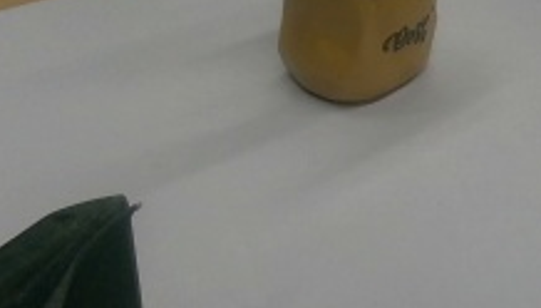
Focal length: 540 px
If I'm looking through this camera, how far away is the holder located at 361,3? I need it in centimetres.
24.2
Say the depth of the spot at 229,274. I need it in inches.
7.9
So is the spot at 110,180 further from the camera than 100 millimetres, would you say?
yes
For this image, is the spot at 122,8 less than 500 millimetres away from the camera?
yes
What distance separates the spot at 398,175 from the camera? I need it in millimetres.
233
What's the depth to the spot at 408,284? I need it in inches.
7.4
